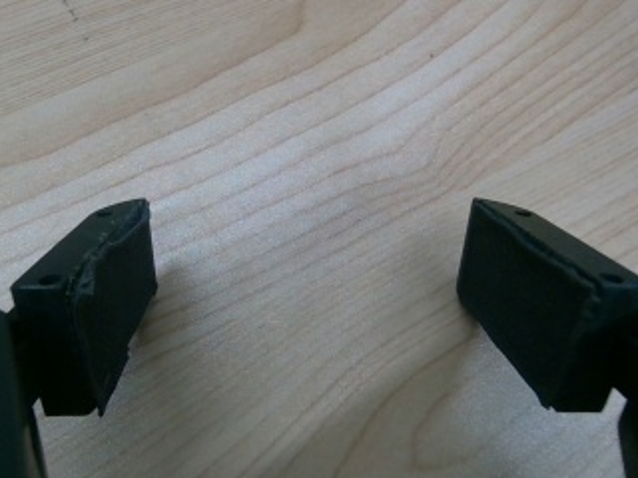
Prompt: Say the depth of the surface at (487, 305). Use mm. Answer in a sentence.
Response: Along the camera's viewing axis, the surface at (487, 305) is 93 mm out.

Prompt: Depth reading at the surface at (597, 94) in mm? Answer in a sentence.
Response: Looking through the camera, the surface at (597, 94) is about 145 mm away.

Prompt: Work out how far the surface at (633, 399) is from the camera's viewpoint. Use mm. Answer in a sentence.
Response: Looking through the camera, the surface at (633, 399) is about 70 mm away.

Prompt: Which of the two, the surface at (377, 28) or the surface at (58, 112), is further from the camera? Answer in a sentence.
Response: Given the surface at (377, 28) and the surface at (58, 112), the farther one from the lens is the surface at (377, 28).

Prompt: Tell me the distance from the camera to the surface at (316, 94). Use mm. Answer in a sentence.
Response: Along the camera's viewing axis, the surface at (316, 94) is 137 mm out.

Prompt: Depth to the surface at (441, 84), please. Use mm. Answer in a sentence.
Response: Relative to the camera, the surface at (441, 84) sits at a depth of 143 mm.

